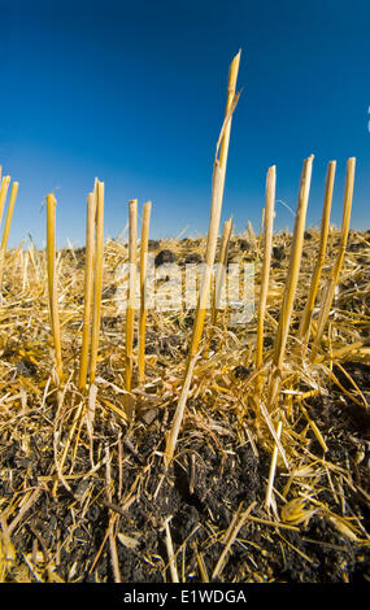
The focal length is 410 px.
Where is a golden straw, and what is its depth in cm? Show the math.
Position in the image: (208, 253)
Endpoints: (165, 463), (239, 51)
Size in the image = √((239 - 165)² + (463 - 51)²) = 419 px
Real size ≈ 24.0 cm
Depth = focal length · real size / size in the image = 410 · 24.0 / 419 = 23.5 cm
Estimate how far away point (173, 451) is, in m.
0.295
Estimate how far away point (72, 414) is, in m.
0.332
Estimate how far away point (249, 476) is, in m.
0.288
